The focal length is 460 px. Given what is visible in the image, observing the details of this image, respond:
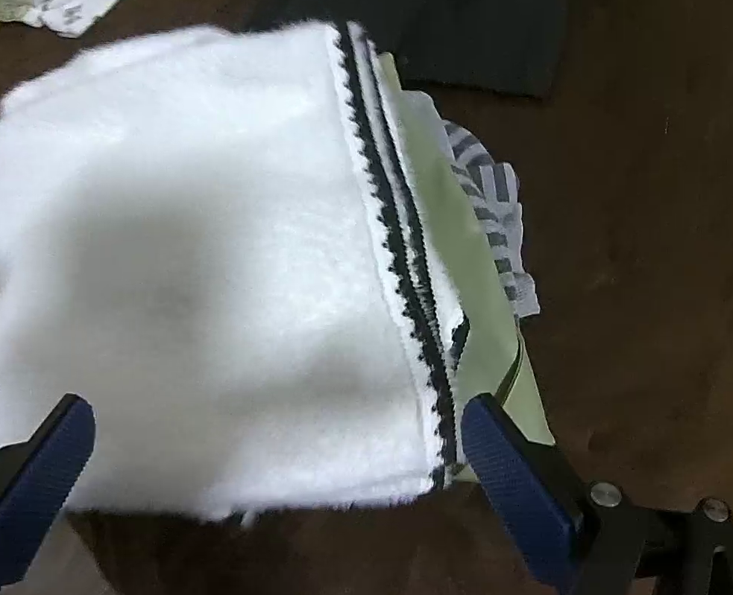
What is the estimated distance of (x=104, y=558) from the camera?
279mm

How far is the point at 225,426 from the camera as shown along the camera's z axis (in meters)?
0.198

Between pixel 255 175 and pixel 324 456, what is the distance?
14.4 cm

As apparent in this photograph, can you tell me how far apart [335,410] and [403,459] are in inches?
1.53

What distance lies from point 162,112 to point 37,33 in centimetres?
50.8

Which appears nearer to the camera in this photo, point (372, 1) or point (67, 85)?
point (67, 85)

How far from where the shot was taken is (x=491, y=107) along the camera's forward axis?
1.085ft

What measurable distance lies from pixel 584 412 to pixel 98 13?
2.285 ft

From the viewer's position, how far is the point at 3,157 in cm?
22.5

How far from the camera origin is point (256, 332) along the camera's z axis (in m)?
0.205

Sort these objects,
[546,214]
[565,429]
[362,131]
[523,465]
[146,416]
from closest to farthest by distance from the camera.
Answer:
1. [523,465]
2. [146,416]
3. [362,131]
4. [565,429]
5. [546,214]

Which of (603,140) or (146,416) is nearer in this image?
(146,416)

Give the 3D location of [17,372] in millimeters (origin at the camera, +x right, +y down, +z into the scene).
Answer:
(-189, 46, 194)

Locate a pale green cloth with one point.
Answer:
[471,293]

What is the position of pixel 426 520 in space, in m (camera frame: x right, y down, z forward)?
(0.043, 0.141, 0.264)

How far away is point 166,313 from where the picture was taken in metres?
0.208

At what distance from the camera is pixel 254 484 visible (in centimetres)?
19.1

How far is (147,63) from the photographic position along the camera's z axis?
0.763 feet
